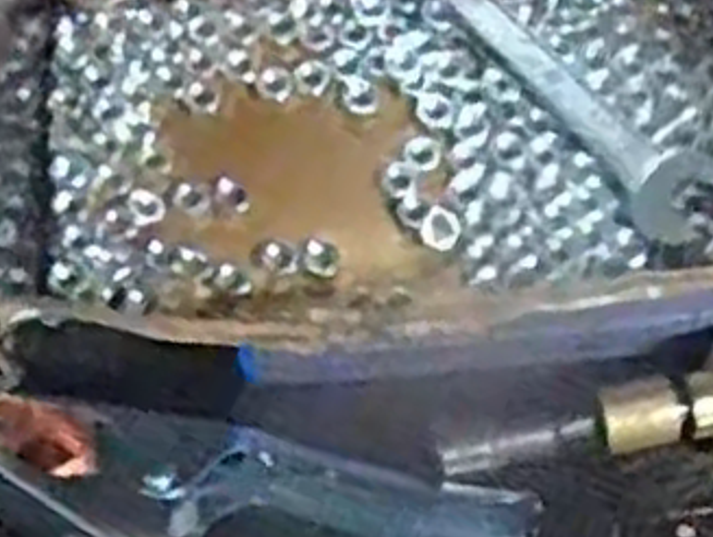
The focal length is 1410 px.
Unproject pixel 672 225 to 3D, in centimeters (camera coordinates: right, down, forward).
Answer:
(9.8, -1.3, 43.4)

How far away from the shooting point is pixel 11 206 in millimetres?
438

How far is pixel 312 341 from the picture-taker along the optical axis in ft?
1.21

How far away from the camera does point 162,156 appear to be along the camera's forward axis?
0.45m

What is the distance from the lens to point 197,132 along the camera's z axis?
0.46 metres

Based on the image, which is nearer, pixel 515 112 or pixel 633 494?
pixel 633 494

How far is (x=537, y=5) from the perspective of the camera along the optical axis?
0.47 metres

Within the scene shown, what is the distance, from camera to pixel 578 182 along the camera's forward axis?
443mm

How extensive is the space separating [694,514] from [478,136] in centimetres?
13.8

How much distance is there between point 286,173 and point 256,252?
0.096 ft

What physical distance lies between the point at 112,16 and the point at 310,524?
0.604 ft

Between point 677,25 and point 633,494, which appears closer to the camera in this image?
point 633,494

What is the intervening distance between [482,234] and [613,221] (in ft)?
0.14

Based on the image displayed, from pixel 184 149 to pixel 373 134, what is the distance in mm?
60

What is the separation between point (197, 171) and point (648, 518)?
176 mm

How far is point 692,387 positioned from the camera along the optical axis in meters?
0.39

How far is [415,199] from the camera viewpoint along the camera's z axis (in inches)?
17.40

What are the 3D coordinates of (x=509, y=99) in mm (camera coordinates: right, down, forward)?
(50, -55, 458)

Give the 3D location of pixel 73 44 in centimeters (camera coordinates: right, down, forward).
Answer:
(-9.0, -7.1, 46.5)

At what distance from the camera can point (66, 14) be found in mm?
471
